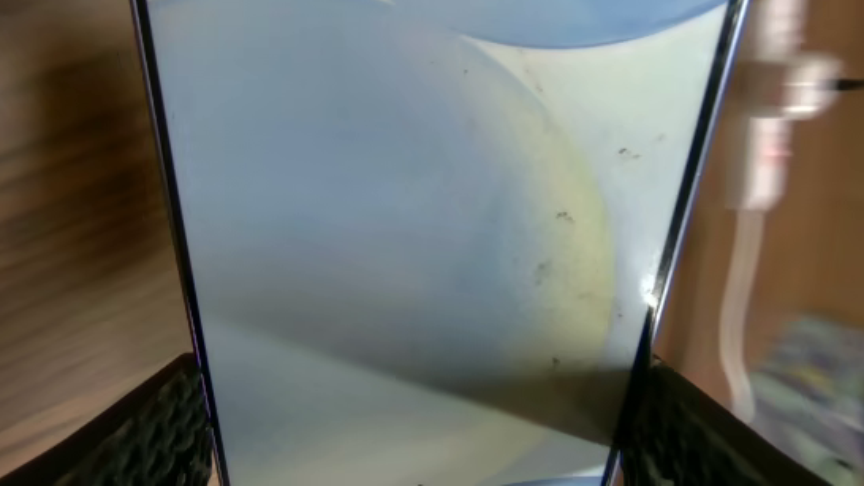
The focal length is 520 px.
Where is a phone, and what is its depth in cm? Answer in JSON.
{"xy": [435, 81], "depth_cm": 6.5}
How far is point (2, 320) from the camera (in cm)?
14.5
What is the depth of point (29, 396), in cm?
15.3
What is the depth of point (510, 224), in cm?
7.3
